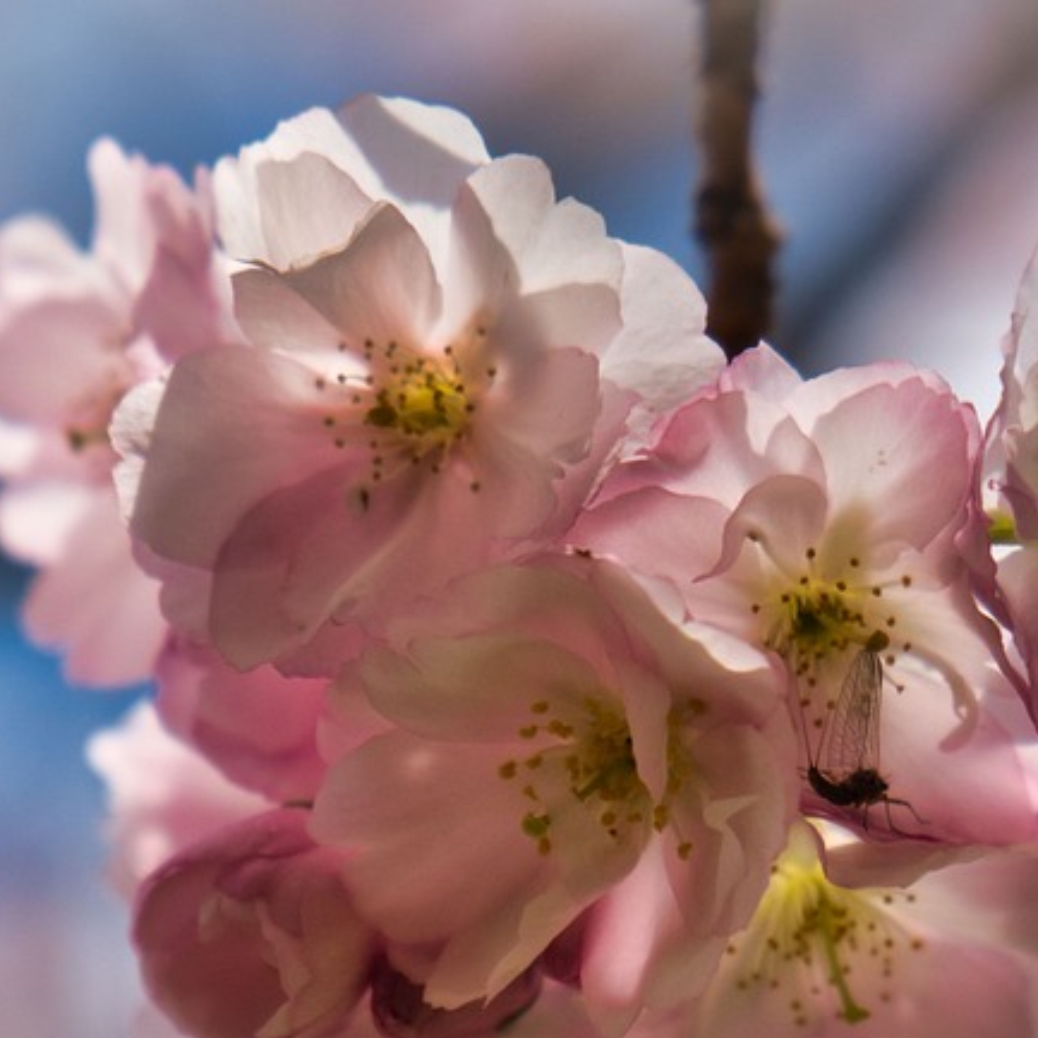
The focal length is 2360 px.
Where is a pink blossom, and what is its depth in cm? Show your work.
Location: (399, 394)
Endpoints: (169, 600), (595, 216)
Span in pixels = sqrt((595 - 169)**2 + (600 - 216)**2) = 574 px
Actual span ~ 3.5 cm
Distance = focal length * actual span / span in pixels = 2360 * 3.5 / 574 = 14.4 cm
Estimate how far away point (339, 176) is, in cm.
14.4
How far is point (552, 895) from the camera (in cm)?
13.9
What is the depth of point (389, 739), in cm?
14.2
